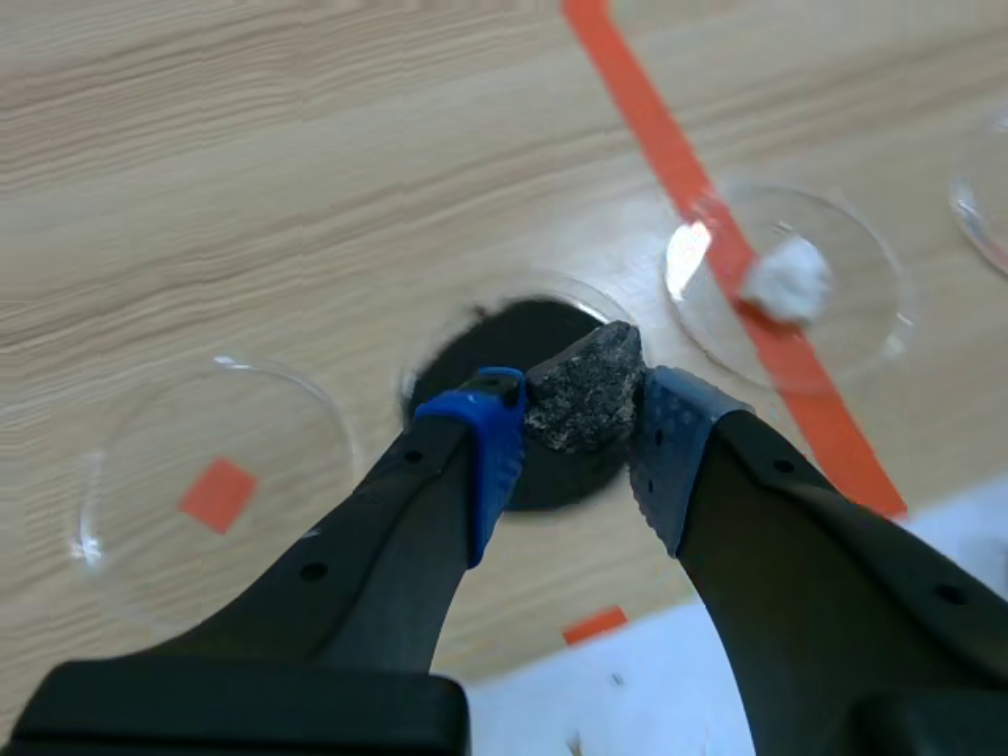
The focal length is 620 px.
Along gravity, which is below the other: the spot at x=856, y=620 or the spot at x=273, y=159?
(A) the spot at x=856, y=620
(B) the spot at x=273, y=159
(B)
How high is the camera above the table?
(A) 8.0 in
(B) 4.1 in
(A)
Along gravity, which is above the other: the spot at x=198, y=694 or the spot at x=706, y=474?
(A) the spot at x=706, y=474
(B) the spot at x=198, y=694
(B)
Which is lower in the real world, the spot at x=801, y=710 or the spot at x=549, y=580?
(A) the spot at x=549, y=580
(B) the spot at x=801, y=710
(A)
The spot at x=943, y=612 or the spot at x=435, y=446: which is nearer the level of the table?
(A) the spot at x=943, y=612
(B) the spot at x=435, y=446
(B)
